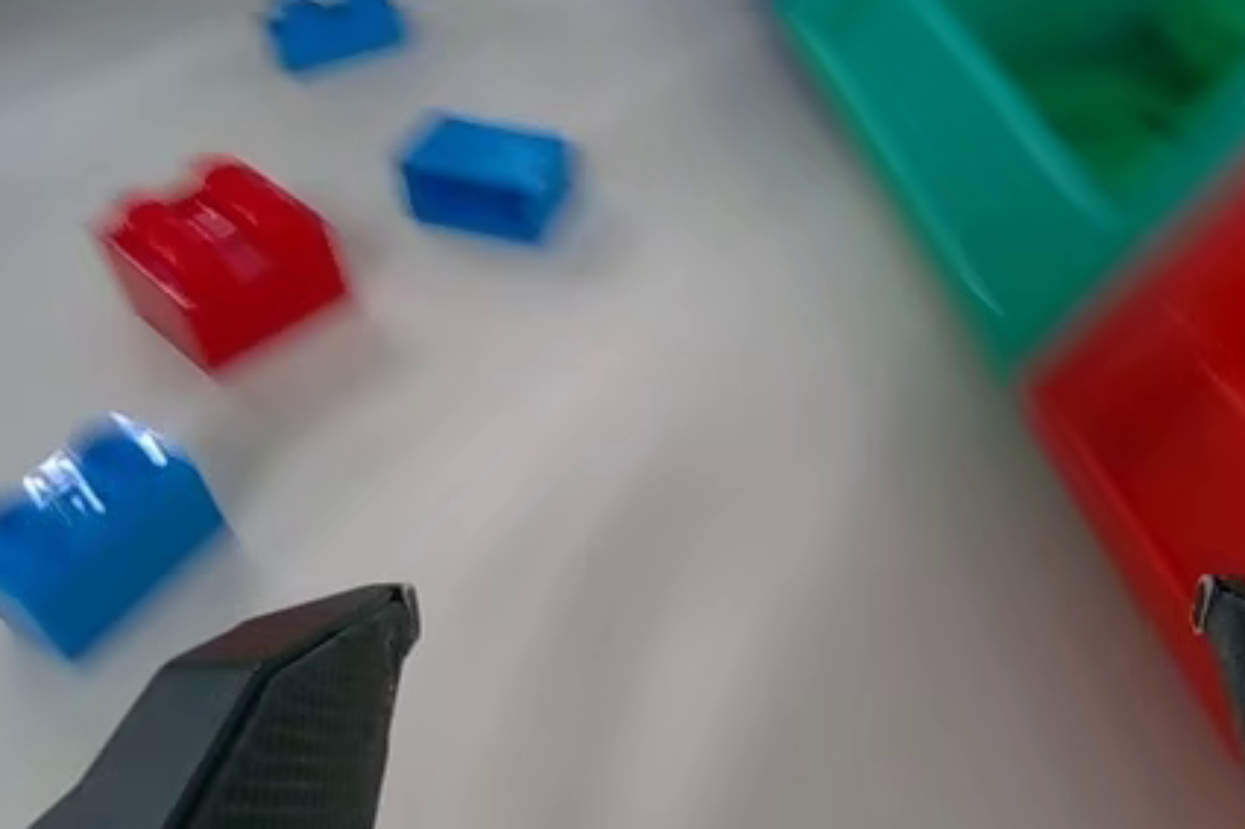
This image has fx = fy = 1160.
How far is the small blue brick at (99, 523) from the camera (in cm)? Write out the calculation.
Real size ≈ 3.4 cm
Edges: (1, 611), (180, 451)
Apparent size = sqrt((180 - 1)^2 + (611 - 451)^2) = 240 px
Distance from the camera = focal length * real size / apparent size = 1160 * 3.4 / 240 = 16.4 cm
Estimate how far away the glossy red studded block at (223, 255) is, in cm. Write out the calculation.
Real size ≈ 3.9 cm
Edges: (133, 307), (305, 208)
Apparent size = sqrt((305 - 133)^2 + (307 - 208)^2) = 198 px
Distance from the camera = focal length * real size / apparent size = 1160 * 3.9 / 198 = 22.8 cm
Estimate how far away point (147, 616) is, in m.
0.183
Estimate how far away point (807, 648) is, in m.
0.178
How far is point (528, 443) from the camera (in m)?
0.207
